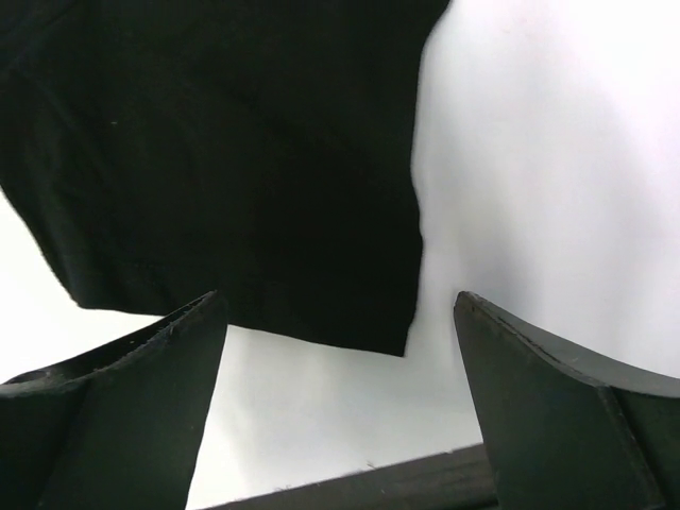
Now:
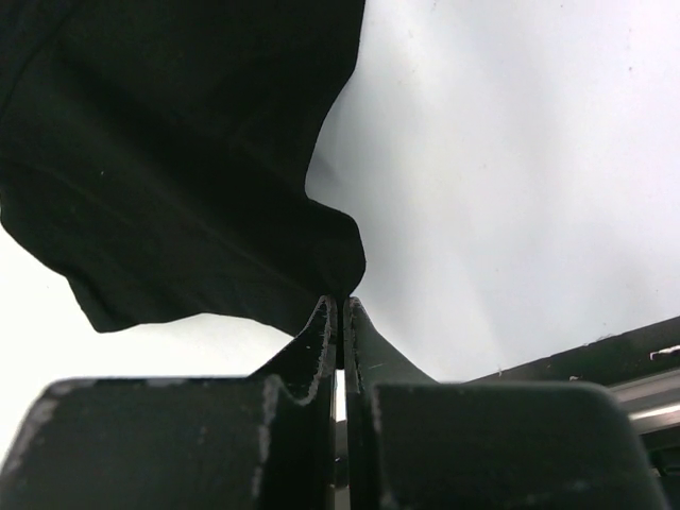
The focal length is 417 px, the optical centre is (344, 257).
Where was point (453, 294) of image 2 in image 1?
[550, 295]
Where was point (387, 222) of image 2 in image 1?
[476, 195]
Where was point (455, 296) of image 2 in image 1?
[553, 298]
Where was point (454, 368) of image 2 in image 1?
hidden
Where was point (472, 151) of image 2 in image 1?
[587, 115]
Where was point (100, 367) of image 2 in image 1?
hidden
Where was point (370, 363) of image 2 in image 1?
on the gripper
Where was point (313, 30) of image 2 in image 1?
out of view
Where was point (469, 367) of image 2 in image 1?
hidden
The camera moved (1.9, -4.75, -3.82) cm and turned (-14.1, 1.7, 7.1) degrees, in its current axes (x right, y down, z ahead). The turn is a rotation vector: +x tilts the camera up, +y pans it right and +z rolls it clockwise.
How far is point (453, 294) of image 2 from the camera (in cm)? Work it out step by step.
Same point in image 1: (550, 295)
Lens distortion: small
Without the rotation = (550, 295) rotated by (14.1, -1.7, -7.1) degrees = (535, 167)
Parallax in y = 167 - 294 = -127 px
Pixels from centre = 167 - 257 = -90 px
Depth = (focal length · move down - pixels from centre · move ahead) / parallax = (417 · (-4.75) - (-90) · (-3.82)) / (-127) = (-1980.75 - 343.8) / (-127) = -2324.55 / (-127) = 18.3 cm
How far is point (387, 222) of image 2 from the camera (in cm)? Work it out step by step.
Same point in image 1: (476, 195)
Lens distortion: small
Without the rotation = (476, 195) rotated by (14.1, -1.7, -7.1) degrees = (456, 68)
Parallax in y = 68 - 222 = -154 px
Pixels from centre = 68 - 257 = -189 px
Depth = (focal length · move down - pixels from centre · move ahead) / parallax = (417 · (-4.75) - (-189) · (-3.82)) / (-154) = (-1980.75 - 721.98) / (-154) = -2702.73 / (-154) = 17.6 cm
